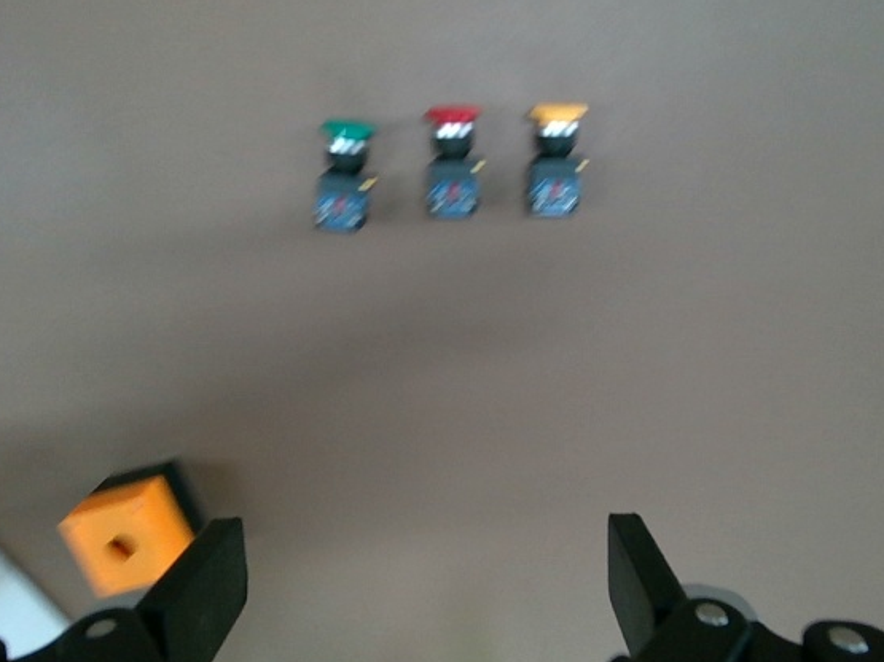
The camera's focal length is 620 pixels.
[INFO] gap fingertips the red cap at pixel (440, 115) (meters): 0.339
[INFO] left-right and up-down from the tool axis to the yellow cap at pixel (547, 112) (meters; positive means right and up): [0.071, 0.163]
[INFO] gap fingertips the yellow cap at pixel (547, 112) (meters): 0.348
